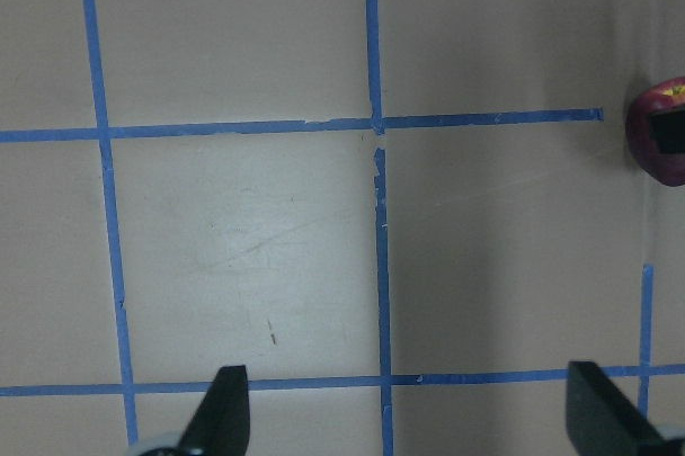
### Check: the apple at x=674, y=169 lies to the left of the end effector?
Nope.

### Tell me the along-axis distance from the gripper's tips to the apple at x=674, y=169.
Estimated 254 millimeters.

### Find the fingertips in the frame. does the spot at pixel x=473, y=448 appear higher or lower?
In the frame, the spot at pixel x=473, y=448 appears lower than the fingertips.

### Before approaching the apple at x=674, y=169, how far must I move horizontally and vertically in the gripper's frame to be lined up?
Move 227 millimeters right and 44 millimeters up.

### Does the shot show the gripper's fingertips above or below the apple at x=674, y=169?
The gripper's fingertips appear below the apple at x=674, y=169 in the shot.

